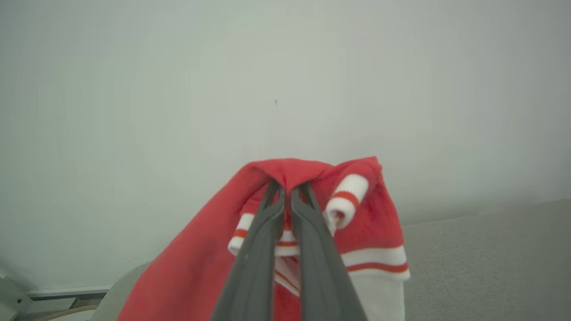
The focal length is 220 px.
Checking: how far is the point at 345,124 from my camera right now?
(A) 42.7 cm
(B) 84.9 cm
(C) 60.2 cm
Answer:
A
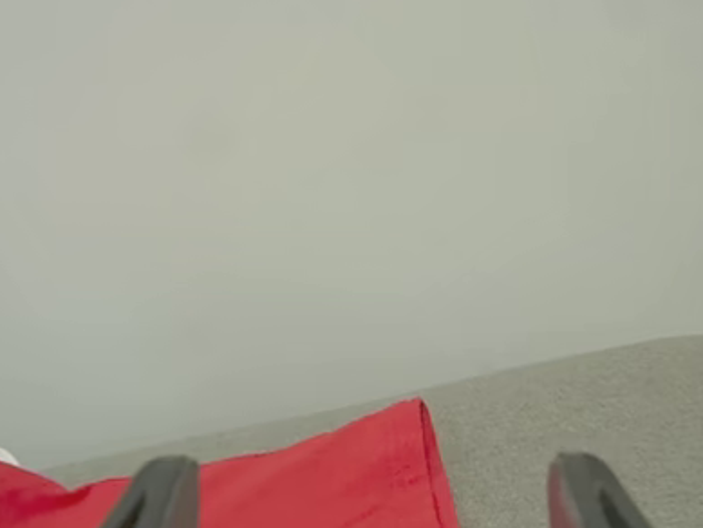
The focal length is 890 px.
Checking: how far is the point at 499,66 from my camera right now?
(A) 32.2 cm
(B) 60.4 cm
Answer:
B
